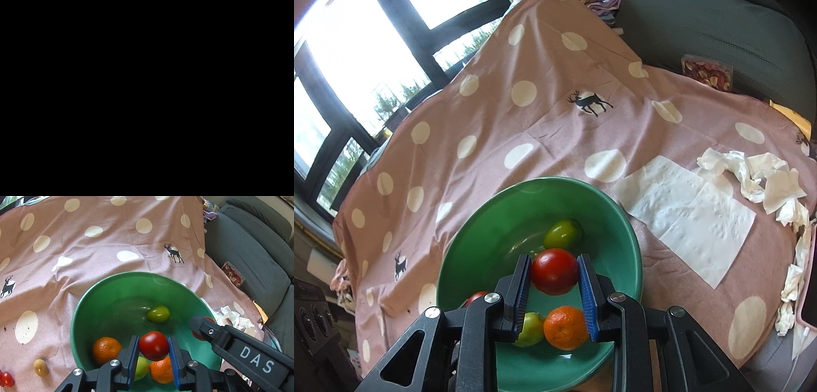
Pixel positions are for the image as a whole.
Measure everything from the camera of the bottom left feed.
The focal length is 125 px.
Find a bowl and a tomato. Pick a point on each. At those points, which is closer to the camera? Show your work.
Bowl: at (90, 304), depth ~ 15.3 cm
Tomato: at (154, 345), depth ~ 10.5 cm
Compare the depths: 10.5 < 15.3
Closer: tomato
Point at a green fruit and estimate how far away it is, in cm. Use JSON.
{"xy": [141, 368], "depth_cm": 15.3}
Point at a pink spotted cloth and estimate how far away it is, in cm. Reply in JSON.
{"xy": [106, 242], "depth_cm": 35.4}
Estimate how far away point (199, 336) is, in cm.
12.3
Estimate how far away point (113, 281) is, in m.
0.181
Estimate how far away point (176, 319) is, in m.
0.245
